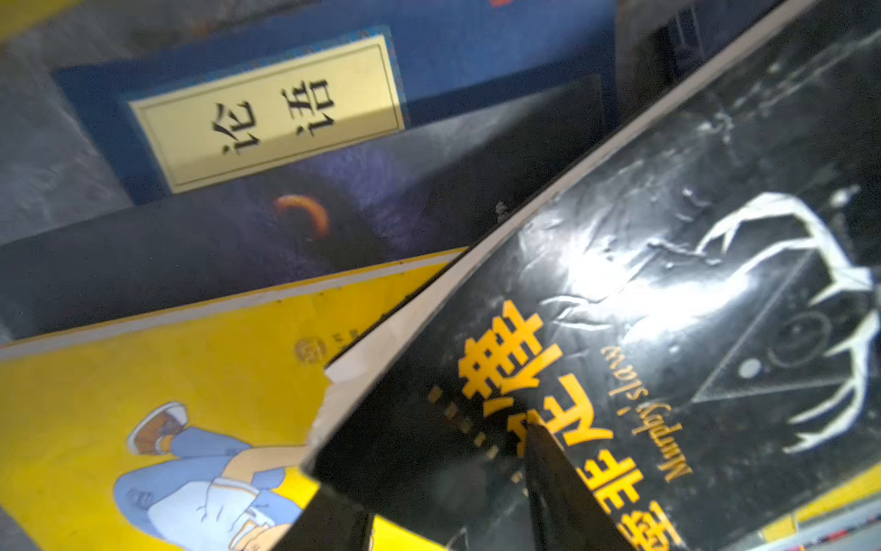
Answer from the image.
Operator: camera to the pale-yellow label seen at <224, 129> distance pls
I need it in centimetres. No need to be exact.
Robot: approximately 12 centimetres
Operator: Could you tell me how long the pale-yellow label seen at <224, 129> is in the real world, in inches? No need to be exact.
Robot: approximately 4 inches
